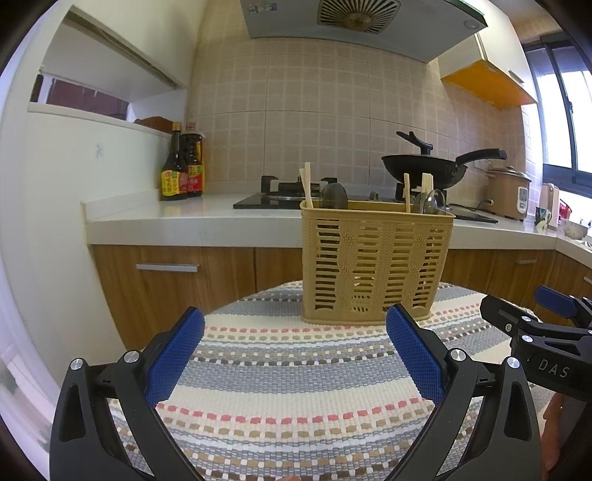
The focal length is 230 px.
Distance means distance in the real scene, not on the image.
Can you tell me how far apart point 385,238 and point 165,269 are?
38.3 cm

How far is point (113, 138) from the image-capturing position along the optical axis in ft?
1.322

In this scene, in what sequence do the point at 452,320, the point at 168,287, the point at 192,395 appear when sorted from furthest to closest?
the point at 168,287
the point at 452,320
the point at 192,395

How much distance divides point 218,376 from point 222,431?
0.066 m

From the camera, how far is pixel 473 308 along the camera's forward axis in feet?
0.903

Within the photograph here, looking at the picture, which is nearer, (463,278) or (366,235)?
(366,235)

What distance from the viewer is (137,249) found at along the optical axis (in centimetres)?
37.3

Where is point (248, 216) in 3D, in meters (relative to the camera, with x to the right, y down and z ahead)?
(-0.078, -0.047, 0.365)

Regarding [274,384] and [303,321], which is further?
[303,321]

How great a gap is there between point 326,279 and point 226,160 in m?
0.813

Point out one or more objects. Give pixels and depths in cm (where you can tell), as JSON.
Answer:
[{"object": "white kitchen counter", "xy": [184, 218], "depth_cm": 35.5}, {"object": "black wok", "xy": [425, 165], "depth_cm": 56.4}, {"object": "striped woven mat", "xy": [296, 369], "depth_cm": 20.7}, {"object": "rice cooker", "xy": [509, 192]}, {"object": "tan plastic utensil basket", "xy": [374, 259], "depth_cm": 24.4}]

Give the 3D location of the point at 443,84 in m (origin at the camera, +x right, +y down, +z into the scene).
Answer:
(0.788, -0.858, 0.786)

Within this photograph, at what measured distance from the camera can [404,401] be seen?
0.155m

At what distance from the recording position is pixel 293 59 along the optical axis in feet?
2.503

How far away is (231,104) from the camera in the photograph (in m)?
0.816

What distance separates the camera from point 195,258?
0.389 meters

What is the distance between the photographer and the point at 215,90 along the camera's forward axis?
0.788 meters

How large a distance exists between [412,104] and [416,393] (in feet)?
3.756
